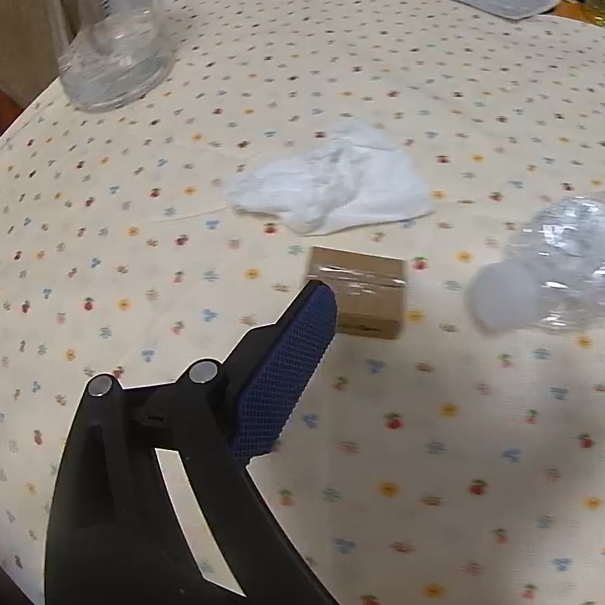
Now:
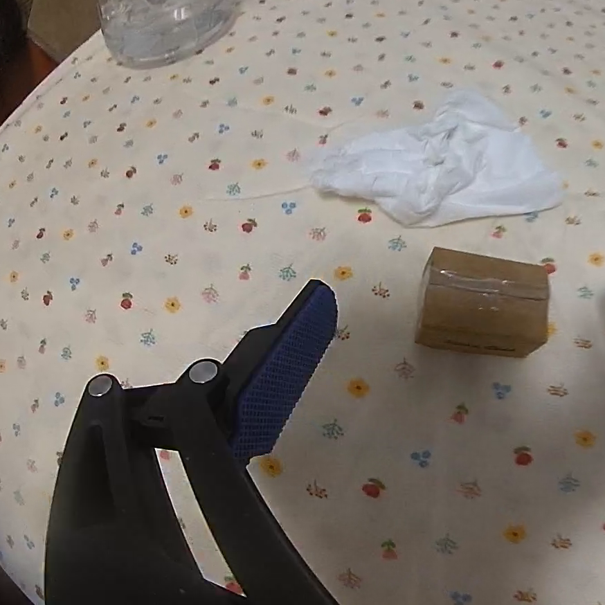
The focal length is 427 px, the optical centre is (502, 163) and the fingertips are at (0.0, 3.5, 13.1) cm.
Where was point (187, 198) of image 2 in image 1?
[134, 220]
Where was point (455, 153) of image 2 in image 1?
[340, 173]
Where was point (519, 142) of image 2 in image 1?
[398, 161]
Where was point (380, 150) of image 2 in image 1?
[280, 173]
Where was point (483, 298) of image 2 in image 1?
[352, 287]
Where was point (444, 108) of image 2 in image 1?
[334, 136]
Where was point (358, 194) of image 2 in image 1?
[263, 210]
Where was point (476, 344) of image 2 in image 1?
[349, 325]
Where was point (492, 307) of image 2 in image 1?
[355, 292]
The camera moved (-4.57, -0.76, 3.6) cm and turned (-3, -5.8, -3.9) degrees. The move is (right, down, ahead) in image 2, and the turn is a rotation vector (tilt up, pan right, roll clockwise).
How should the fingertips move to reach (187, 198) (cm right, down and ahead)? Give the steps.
Match in image 1: (134, 220)
Lens distortion: too large to triangulate
Estimated depth ≈ 16.9 cm
Right of the camera ≈ -15.6 cm
Down from the camera ≈ 1.7 cm
From the fingertips = (right, down, depth) − fingertips = (-15.6, 1.7, 16.9) − (0.0, 3.5, 13.1) = (-15.6, -1.8, 3.8) cm
Between the fingers? no
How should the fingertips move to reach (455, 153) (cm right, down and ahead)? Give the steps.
Match in image 1: (340, 173)
Lens distortion: too large to triangulate
Estimated depth ≈ 20.2 cm
Right of the camera = (x − centre x) × depth / focal length = (455 − 502) × 20.2 / 427 = -2.2 cm
Down from the camera = (y − centre y) × depth / focal length = (153 − 163) × 20.2 / 427 = -0.5 cm
From the fingertips = (right, down, depth) − fingertips = (-2.2, -0.5, 20.2) − (0.0, 3.5, 13.1) = (-2.2, -4.0, 7.1) cm
Between the fingers? no
